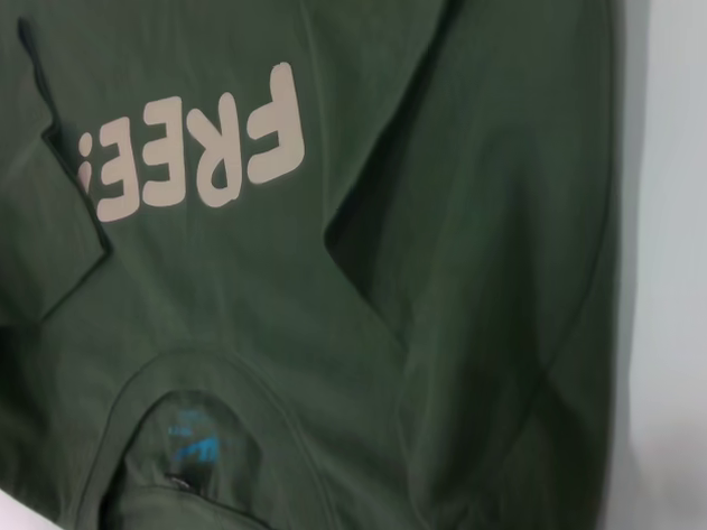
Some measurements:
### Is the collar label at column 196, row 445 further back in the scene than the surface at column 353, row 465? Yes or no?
yes

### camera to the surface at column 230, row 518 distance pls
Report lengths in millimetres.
307 millimetres

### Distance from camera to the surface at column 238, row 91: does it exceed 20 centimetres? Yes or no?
yes

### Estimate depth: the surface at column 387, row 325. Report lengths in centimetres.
25.3 centimetres

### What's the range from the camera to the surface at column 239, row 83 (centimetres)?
30.9 centimetres

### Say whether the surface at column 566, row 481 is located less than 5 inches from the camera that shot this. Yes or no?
no

